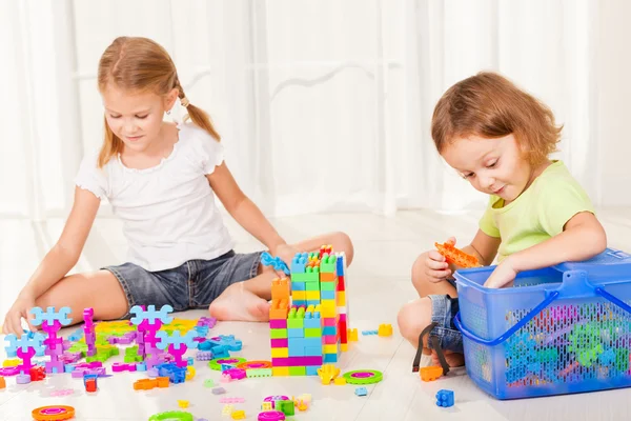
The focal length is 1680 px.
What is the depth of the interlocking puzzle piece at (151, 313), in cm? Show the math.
Opposite edges: (129, 312), (173, 310)
Actual size ≈ 6.4 cm
Size in the image = √((173 - 129)² + (312 - 310)²) = 44 px
Depth = focal length × actual size / size in the image = 1680 × 6.4 / 44 = 244.4 cm
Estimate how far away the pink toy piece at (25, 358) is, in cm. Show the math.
Opposite edges: (28, 346), (28, 373)
Actual size ≈ 4.0 cm
Size in the image = 373 - 346 = 27 px
Depth = focal length × actual size / size in the image = 1680 × 4.0 / 27 = 248.9 cm
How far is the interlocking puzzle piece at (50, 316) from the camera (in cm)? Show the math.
Opposite edges: (29, 311), (71, 311)
Actual size ≈ 6.2 cm
Size in the image = 71 - 29 = 42 px
Depth = focal length × actual size / size in the image = 1680 × 6.2 / 42 = 248.0 cm
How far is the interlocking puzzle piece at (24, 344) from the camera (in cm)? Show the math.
Opposite edges: (4, 339), (45, 338)
Actual size ≈ 6.1 cm
Size in the image = √((45 - 4)² + (339 - 338)²) = 41 px
Depth = focal length × actual size / size in the image = 1680 × 6.1 / 41 = 250.0 cm
